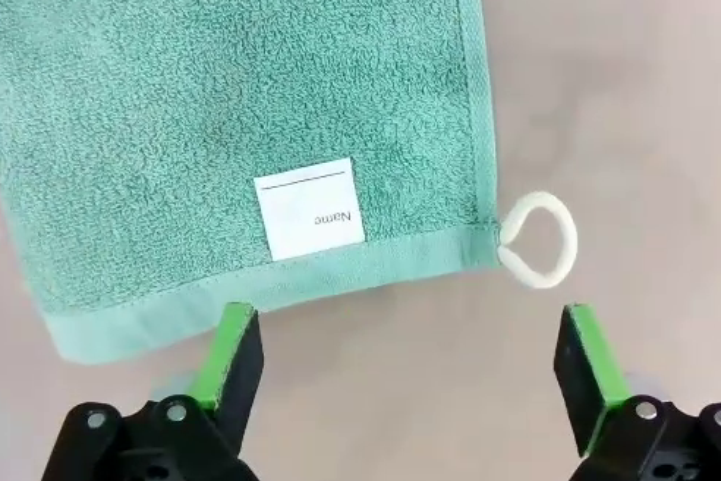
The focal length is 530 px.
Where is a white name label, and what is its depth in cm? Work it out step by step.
Pixel: (308, 208)
Edge pixels: (262, 220), (356, 199)
Size in pixels = √((356 - 262)² + (220 - 199)²) = 96 px
True size ≈ 3.3 cm
Depth = focal length × true size / size in pixels = 530 × 3.3 / 96 = 18.2 cm
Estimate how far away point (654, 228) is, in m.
0.216
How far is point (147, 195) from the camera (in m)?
0.163
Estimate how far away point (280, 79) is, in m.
0.163
